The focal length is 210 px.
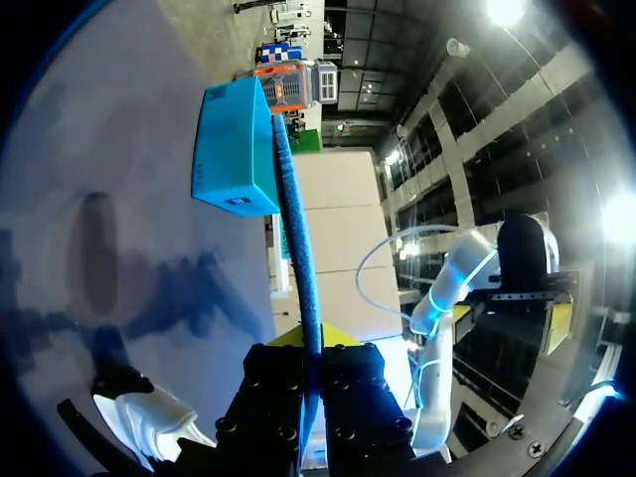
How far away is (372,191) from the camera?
2.589 meters

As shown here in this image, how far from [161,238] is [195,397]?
0.296 meters

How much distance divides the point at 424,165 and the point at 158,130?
683.0 cm

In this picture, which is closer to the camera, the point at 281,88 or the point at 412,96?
the point at 281,88

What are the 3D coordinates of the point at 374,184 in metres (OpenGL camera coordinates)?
(0.758, 0.775, -2.612)

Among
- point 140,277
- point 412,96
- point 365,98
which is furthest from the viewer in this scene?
point 365,98

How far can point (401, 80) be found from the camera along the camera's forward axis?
16.990ft

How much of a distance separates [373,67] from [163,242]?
7.487 m

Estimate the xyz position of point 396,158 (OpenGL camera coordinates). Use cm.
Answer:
(290.9, 310.0, -684.8)

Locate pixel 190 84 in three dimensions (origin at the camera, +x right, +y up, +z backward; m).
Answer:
(-0.278, 0.349, -0.300)

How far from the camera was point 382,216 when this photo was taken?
2.505 meters

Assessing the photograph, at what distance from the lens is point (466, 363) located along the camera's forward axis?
12.769 feet

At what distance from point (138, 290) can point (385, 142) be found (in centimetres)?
888.9

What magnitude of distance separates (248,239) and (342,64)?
681.4 centimetres

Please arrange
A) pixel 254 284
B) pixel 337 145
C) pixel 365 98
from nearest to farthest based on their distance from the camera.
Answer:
pixel 254 284 < pixel 365 98 < pixel 337 145

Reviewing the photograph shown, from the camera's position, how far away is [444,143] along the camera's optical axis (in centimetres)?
445.0

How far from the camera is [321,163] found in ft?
8.791

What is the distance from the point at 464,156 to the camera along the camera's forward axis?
12.785ft

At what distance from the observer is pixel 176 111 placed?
0.278 metres

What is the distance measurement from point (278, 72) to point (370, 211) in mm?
2272

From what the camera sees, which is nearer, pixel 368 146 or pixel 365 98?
pixel 365 98

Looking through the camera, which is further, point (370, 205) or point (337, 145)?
point (337, 145)

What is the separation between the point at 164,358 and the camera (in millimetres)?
225
